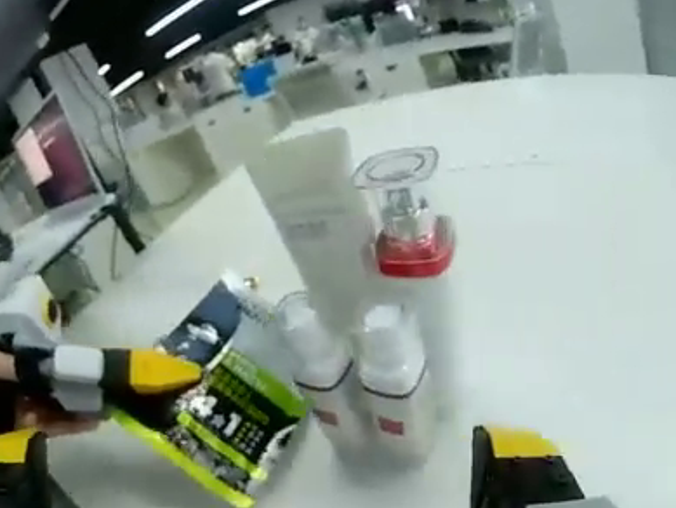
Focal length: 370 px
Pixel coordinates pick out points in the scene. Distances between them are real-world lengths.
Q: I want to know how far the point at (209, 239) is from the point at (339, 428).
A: 48.3 cm
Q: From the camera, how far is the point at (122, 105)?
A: 400.7 cm
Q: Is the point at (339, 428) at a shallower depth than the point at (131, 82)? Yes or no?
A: Yes
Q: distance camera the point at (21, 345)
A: 17.2 cm
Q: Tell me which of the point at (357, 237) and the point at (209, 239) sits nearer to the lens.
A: The point at (357, 237)
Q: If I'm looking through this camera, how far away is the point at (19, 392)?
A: 17.2 cm
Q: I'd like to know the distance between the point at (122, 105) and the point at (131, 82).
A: 33.5 cm
